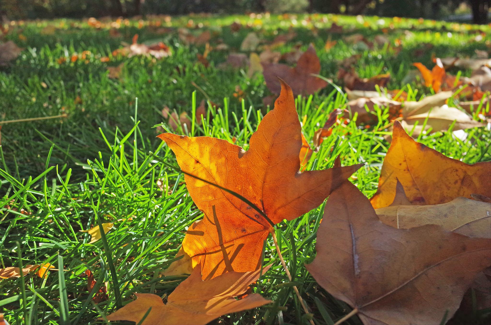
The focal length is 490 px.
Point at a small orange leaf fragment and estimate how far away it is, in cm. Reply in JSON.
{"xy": [97, 231], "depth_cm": 37.6}
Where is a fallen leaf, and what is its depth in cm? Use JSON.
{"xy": [253, 182], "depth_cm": 29.9}
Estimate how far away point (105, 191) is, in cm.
42.0
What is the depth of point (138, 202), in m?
0.41
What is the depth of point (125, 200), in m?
0.41
